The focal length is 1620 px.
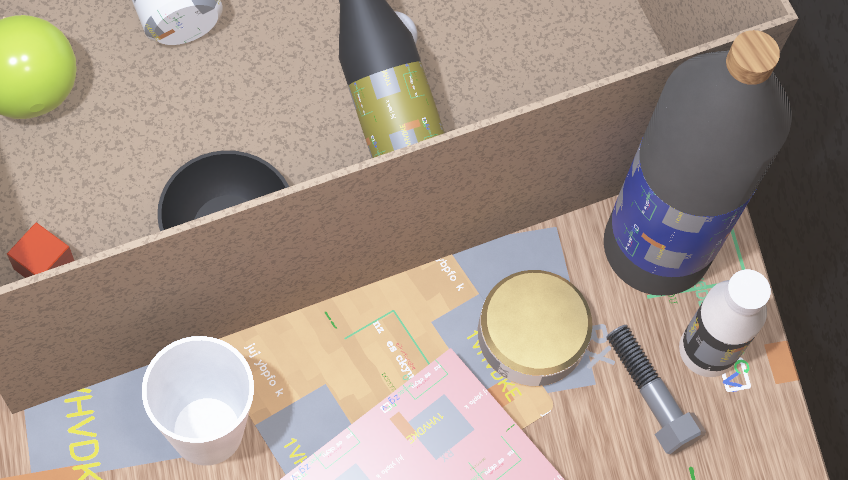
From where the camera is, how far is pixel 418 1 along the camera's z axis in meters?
1.360

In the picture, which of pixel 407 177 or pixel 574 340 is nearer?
pixel 407 177

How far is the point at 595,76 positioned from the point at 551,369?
27.4cm

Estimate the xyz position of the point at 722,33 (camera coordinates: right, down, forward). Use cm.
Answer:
(22.8, -15.8, 123.6)

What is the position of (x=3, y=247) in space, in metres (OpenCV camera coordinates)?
(-0.326, 0.006, 1.251)

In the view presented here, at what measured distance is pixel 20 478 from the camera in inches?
46.65

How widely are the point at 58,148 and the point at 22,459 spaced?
254 mm

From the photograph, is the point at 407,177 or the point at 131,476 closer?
the point at 407,177

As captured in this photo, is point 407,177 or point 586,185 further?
point 586,185

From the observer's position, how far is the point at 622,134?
3.897ft

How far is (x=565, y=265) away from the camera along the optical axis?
1278mm

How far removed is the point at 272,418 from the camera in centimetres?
121.3

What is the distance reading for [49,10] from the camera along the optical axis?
1335 mm

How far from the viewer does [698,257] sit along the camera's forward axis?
1.205 m

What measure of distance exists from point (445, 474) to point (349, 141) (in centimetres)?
29.2

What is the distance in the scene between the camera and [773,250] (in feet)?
5.588

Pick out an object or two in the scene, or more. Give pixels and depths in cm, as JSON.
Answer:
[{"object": "cube", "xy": [38, 252], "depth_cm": 121.6}, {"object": "bottle", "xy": [725, 324], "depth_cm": 116.0}]

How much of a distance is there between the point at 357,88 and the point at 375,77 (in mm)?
19
